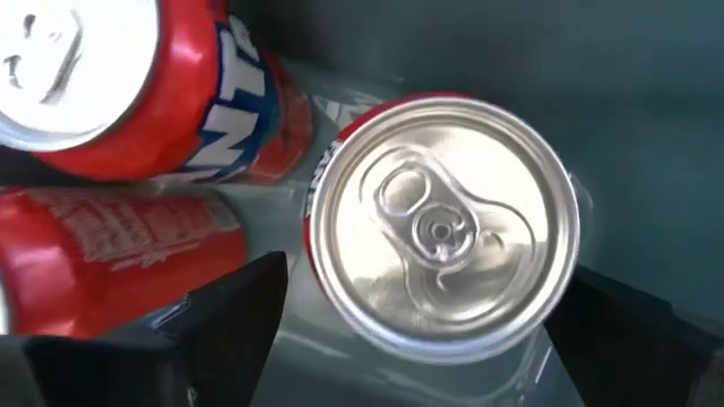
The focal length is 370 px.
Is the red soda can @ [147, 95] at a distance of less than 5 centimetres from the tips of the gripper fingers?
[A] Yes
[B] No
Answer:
B
